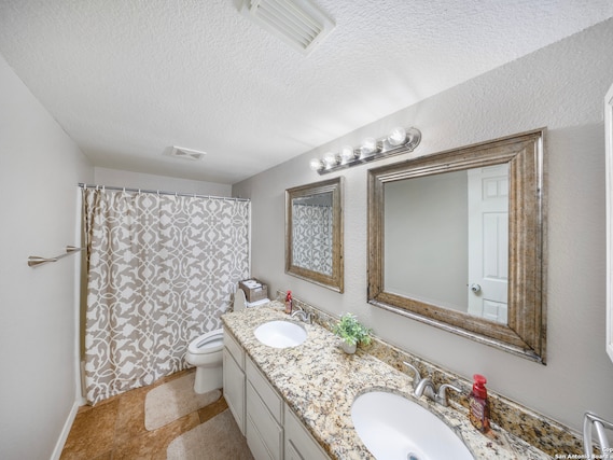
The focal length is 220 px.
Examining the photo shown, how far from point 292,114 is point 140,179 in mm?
2277

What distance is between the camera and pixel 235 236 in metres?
2.57

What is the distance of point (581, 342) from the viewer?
72 centimetres

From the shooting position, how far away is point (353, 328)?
1.27 meters

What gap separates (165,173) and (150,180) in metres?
0.23

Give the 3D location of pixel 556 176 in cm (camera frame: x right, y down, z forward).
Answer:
(86, -19, 76)

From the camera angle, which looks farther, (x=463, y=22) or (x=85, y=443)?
(x=85, y=443)

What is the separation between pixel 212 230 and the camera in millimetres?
2417

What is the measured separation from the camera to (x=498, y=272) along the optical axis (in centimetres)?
88

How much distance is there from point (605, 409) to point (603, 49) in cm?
110

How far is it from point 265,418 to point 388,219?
4.16 feet

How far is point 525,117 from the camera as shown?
82 centimetres

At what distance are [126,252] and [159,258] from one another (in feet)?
0.87

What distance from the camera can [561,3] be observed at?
2.07 ft

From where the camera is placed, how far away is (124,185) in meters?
2.42

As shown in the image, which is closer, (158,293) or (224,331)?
(224,331)

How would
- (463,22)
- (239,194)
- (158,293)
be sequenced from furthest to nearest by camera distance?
(239,194) → (158,293) → (463,22)

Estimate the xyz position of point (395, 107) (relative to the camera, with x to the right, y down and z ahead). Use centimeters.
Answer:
(47, -66, 117)

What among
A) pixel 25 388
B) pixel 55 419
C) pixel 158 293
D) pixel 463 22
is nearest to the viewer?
pixel 463 22

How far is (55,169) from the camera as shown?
1.30m

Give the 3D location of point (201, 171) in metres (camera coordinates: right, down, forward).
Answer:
(-1.19, -0.66, 2.44)

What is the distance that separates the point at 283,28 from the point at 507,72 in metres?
0.87

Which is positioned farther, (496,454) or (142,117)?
(142,117)
